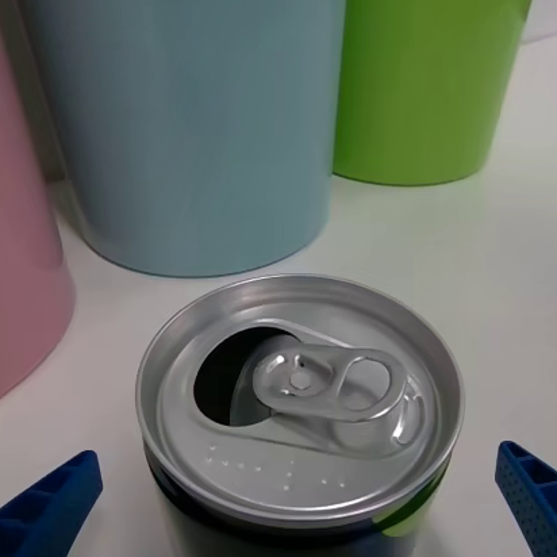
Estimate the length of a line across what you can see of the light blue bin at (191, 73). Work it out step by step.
True size: about 13.1 cm
Edges: (43, 76), (338, 76)
Size in pixels = 338 - 43 = 295 px
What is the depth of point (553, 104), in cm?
48.8
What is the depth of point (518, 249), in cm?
30.4
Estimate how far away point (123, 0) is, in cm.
18.9
